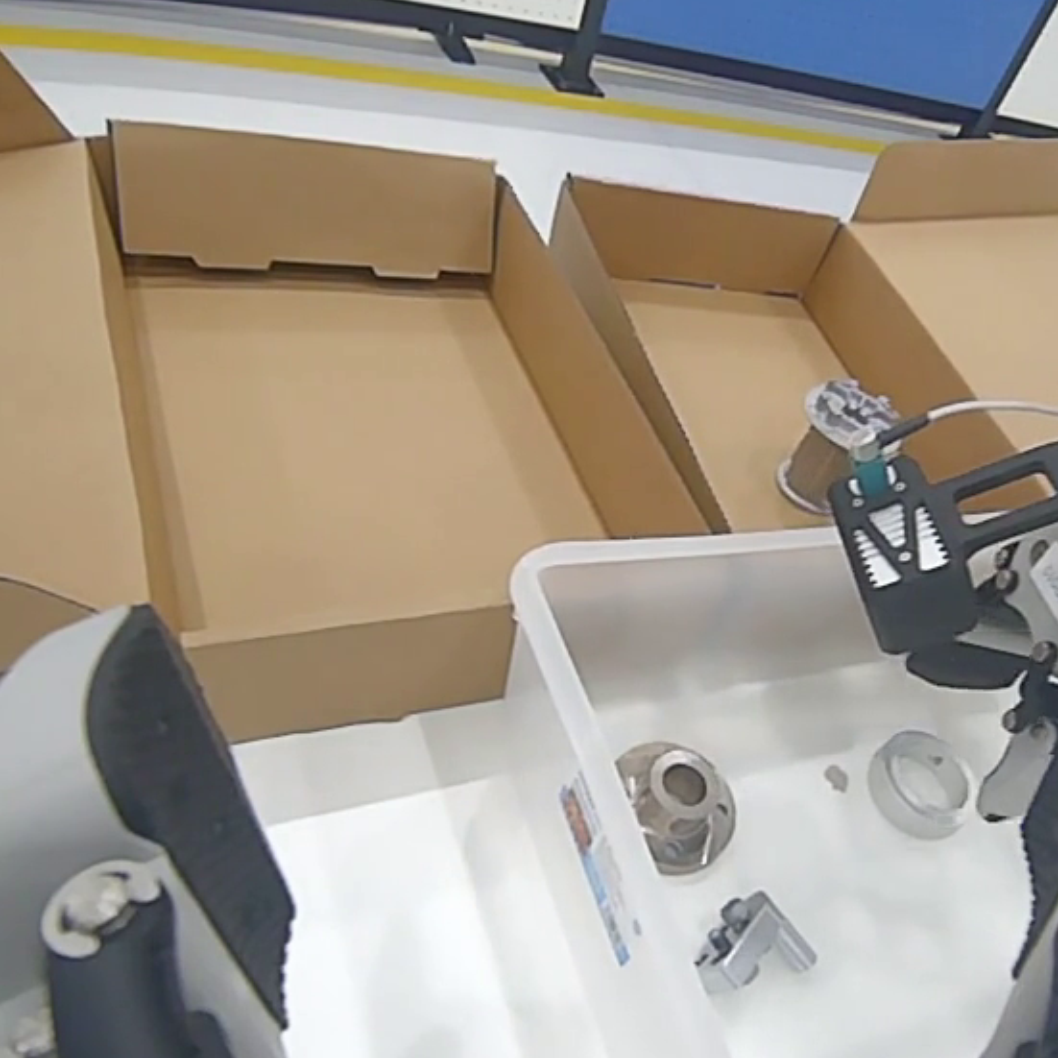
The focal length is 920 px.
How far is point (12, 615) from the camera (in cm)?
26.0
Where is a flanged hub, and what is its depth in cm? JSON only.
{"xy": [676, 811], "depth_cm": 36.7}
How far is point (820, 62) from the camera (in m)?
2.079
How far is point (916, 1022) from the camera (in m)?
0.357
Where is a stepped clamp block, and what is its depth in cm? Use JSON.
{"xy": [753, 945], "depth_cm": 34.8}
